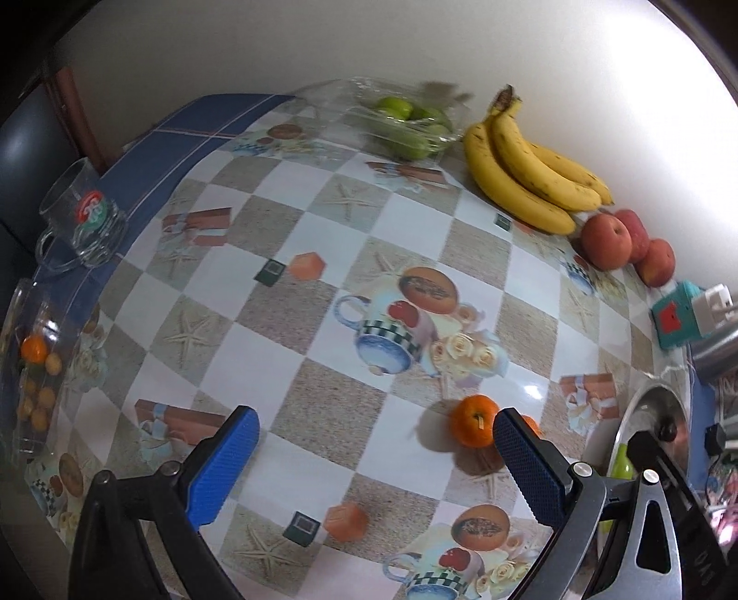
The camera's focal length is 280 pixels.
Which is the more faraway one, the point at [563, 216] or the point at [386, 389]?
The point at [563, 216].
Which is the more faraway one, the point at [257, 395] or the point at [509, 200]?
The point at [509, 200].
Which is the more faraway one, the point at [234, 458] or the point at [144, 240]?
The point at [144, 240].
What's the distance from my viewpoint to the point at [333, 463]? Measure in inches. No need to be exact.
About 7 inches.
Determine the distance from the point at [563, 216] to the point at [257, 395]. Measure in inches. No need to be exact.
About 14 inches.
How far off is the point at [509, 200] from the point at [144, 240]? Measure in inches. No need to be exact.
About 16 inches.
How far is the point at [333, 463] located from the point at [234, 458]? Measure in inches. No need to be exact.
About 4 inches.
